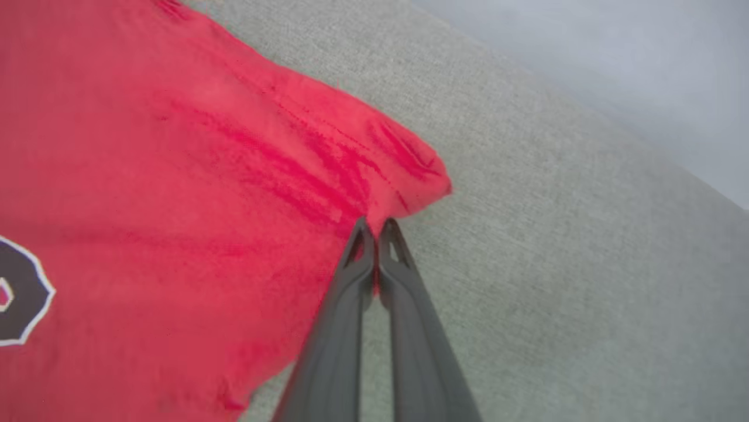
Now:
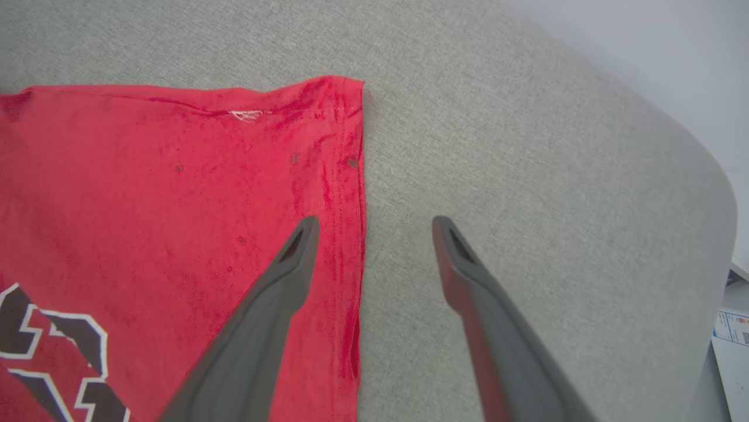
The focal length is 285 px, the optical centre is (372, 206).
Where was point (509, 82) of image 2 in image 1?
[527, 210]
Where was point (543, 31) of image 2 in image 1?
[574, 116]
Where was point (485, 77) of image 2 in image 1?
[491, 208]
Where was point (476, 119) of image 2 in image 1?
[479, 279]
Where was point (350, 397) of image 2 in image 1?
out of view
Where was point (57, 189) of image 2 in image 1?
out of view
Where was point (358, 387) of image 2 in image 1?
out of view
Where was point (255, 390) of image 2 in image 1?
on the gripper
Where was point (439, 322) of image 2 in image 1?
out of view
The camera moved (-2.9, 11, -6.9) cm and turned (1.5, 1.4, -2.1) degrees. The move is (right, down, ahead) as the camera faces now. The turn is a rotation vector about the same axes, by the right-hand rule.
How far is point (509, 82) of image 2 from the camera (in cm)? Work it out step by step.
In image 1: (527, 210)
Lens distortion: small
With the camera's turn undone = (527, 210) rotated by (-1.5, -1.4, 2.1) degrees = (518, 223)
Disparity in y = 223 − 82 = 141 px
Pixels from centre = 223 − 206 = 17 px
Depth = (focal length × move down − pixels from centre × move ahead) ÷ disparity = (285 × 11 − 17 × (-6.9)) ÷ 141 = (3135 − (-117.3)) ÷ 141 = 3252.3 ÷ 141 = 23.1 cm
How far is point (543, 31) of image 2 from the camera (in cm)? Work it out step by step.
In image 1: (574, 116)
Lens distortion: small
With the camera's turn undone = (574, 116) rotated by (-1.5, -1.4, 2.1) degrees = (565, 133)
Disparity in y = 133 − 31 = 102 px
Pixels from centre = 133 − 206 = -73 px
Depth = (focal length × move down − pixels from centre × move ahead) ÷ disparity = (285 × 11 − (-73) × (-6.9)) ÷ 102 = (3135 − 503.7) ÷ 102 = 2631.3 ÷ 102 = 25.8 cm
